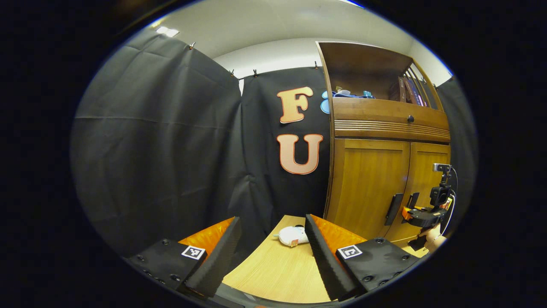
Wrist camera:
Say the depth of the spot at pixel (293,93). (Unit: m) 0.976 meters
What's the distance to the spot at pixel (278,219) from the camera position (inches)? 41.6 inches
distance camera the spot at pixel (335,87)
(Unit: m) 0.721 meters
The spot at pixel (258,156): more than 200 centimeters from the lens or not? no
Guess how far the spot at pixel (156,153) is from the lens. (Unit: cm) 44.7 centimeters
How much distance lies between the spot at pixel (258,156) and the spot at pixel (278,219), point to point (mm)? 634 millimeters
